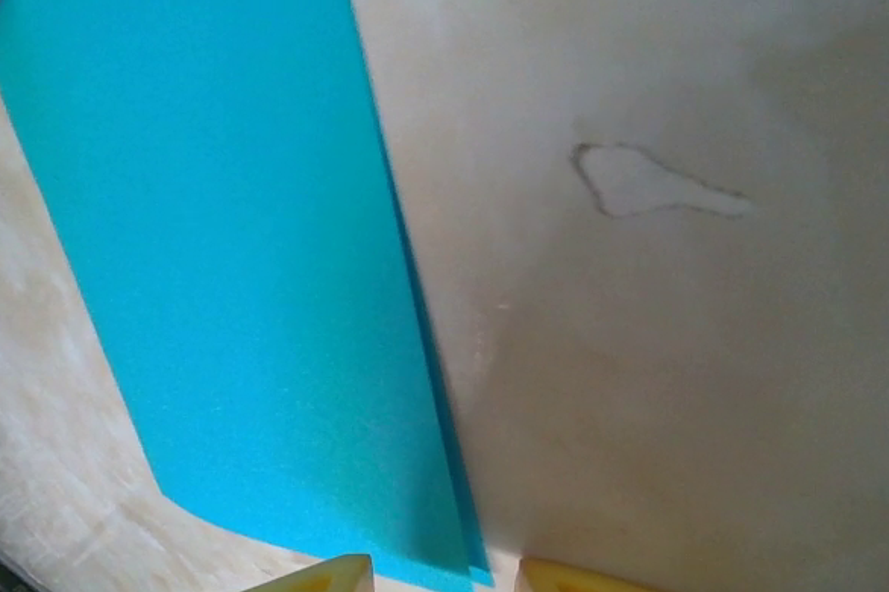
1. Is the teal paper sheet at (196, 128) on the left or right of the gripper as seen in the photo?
Left
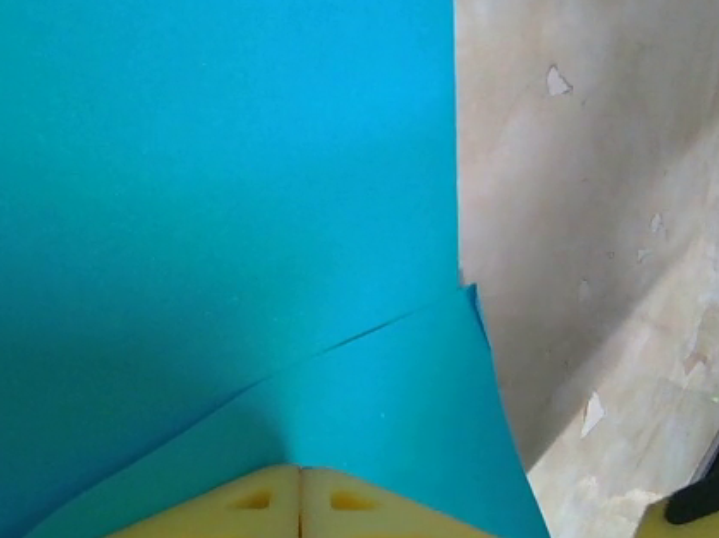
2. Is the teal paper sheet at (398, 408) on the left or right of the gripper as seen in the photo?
Right
